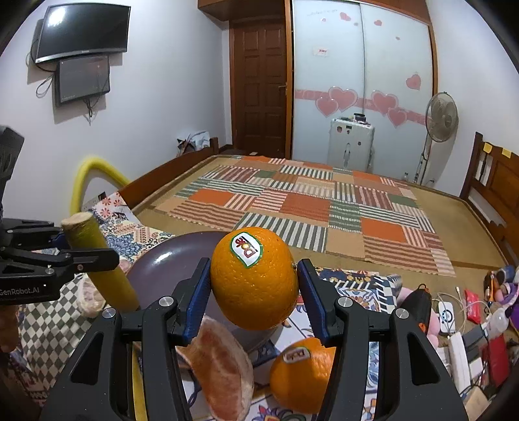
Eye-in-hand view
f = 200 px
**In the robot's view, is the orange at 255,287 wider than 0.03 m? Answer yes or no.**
yes

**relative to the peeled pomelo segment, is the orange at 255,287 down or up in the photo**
up

